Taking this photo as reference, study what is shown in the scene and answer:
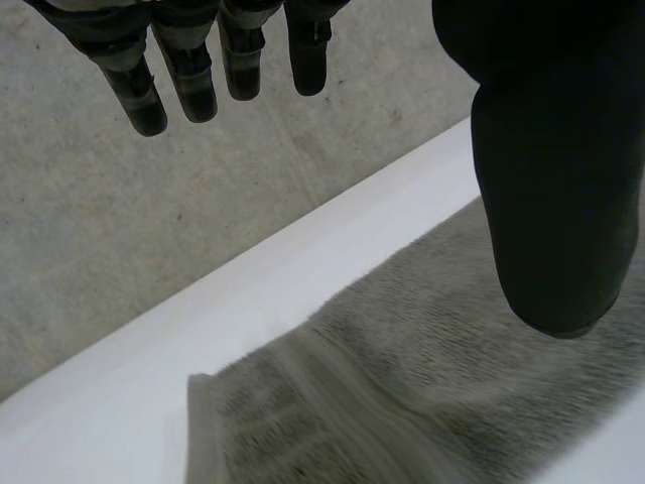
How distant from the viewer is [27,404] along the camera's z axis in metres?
0.487

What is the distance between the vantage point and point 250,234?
65.3 cm

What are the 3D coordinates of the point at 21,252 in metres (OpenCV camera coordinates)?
(-0.410, 0.010, 0.533)

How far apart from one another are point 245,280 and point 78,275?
252mm

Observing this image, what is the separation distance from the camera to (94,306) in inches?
22.71

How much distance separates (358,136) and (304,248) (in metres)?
0.279

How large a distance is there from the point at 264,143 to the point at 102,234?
10.96 inches

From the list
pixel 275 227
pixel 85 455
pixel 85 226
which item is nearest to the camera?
pixel 85 455

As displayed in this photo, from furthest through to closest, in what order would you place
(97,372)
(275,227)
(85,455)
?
(275,227) → (97,372) → (85,455)

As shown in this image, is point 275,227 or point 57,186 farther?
point 275,227

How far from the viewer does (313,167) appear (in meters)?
0.680

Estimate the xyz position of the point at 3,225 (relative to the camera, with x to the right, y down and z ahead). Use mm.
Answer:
(-425, -27, 520)

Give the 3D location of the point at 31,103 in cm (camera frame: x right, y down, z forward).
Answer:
(-38.2, -18.6, 51.3)

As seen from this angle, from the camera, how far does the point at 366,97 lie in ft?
2.293

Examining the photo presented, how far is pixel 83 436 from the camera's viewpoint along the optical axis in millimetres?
354

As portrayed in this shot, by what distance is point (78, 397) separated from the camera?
43.5 cm

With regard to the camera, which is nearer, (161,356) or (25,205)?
(161,356)

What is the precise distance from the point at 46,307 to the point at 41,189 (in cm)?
16.5

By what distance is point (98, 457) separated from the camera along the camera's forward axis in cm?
31.3

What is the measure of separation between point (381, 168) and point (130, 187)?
0.423m

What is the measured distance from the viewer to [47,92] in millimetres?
517

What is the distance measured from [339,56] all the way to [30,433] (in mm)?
667

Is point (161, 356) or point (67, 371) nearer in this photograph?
point (161, 356)
